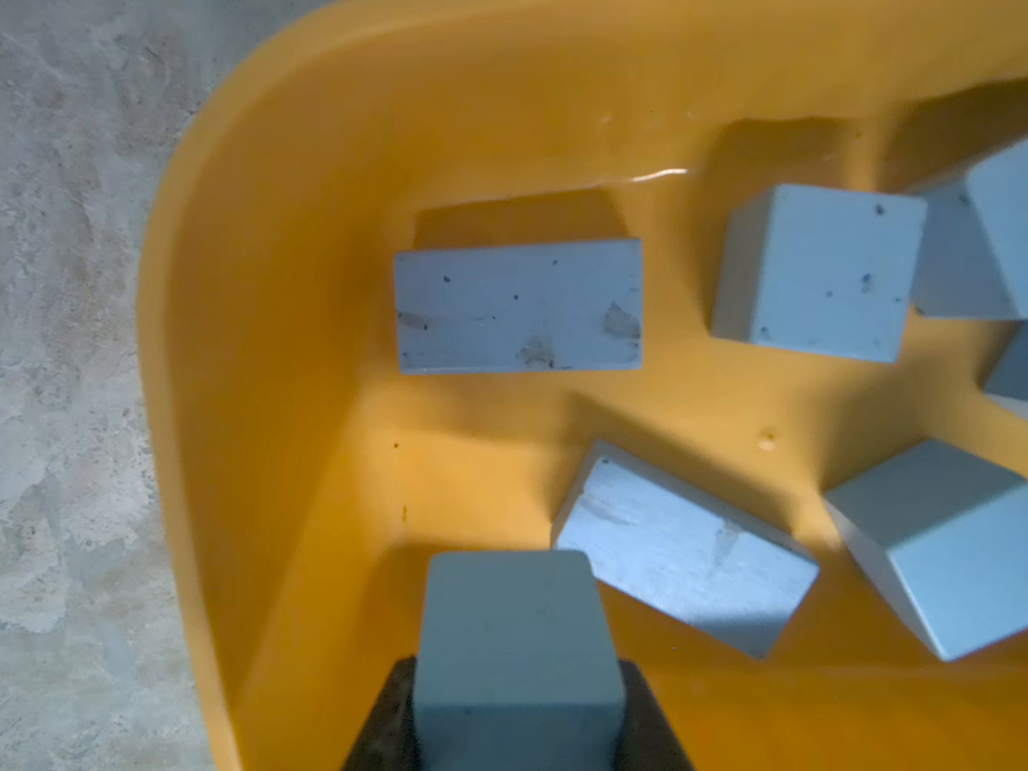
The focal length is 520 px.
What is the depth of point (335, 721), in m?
0.12
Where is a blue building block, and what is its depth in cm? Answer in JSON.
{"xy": [954, 542], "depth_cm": 10.9}
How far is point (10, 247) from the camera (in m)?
0.16
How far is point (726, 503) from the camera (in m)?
0.14
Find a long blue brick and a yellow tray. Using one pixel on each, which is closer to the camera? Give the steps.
Long blue brick: pixel (536, 306), depth ≈ 12.6 cm
Yellow tray: pixel (644, 77), depth ≈ 9.2 cm
Comparison: 9.2 < 12.6
Answer: yellow tray
